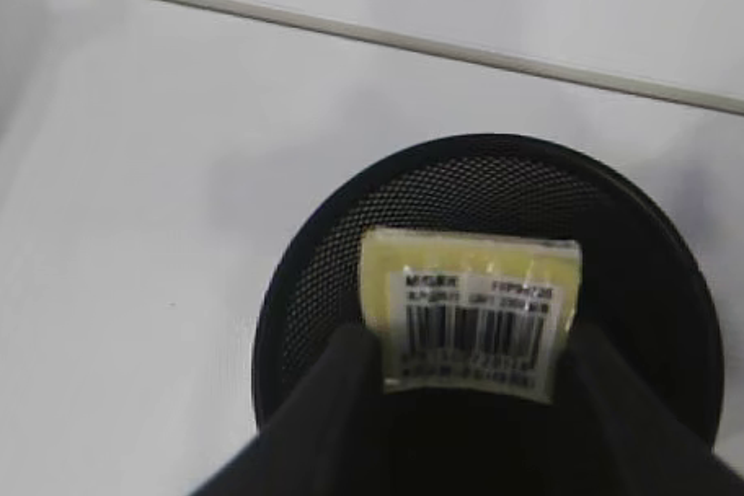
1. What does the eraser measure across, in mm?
Just about 30 mm.
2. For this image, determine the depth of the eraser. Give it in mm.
Approximately 110 mm.
